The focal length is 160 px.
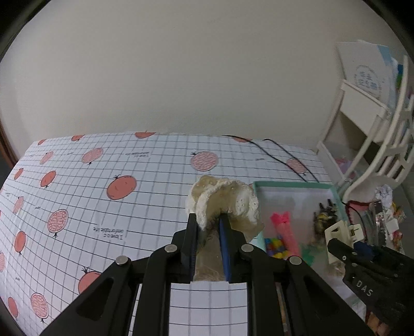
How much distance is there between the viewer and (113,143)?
0.411 meters

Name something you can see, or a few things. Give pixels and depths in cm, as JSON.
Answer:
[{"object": "teal-rimmed box", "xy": [284, 184], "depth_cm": 31.7}, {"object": "tablecloth", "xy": [103, 207], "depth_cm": 27.2}]

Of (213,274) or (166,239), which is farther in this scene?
(166,239)

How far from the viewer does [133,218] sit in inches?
10.43

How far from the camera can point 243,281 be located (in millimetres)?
64

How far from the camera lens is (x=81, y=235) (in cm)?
22.1

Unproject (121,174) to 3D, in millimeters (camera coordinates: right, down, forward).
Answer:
(-201, -10, 334)

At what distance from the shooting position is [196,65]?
36.5cm

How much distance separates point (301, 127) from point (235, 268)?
59.1cm

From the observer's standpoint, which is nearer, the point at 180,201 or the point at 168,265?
the point at 168,265

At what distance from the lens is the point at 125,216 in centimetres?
26.6

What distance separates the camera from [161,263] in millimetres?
64

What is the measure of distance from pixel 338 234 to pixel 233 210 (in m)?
0.161

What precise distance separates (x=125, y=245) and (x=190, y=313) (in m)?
0.154

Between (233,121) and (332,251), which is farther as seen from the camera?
(233,121)

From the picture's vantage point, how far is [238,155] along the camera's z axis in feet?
1.336

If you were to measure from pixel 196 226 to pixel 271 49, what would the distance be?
0.488 metres

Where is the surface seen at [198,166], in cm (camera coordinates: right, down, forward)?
(-2.1, -2.7, 37.0)
